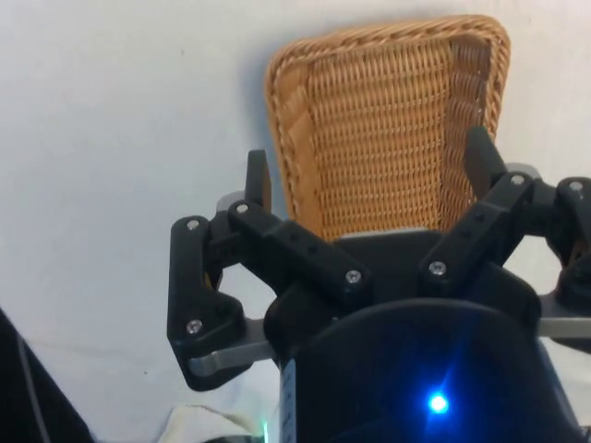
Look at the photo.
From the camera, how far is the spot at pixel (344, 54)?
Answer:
48cm
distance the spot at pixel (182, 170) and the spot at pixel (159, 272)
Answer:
15cm
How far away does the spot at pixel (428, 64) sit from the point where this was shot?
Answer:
49cm
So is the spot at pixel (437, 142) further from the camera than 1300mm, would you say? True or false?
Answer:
false
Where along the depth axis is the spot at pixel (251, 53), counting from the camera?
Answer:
49cm
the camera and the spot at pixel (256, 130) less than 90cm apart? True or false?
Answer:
true
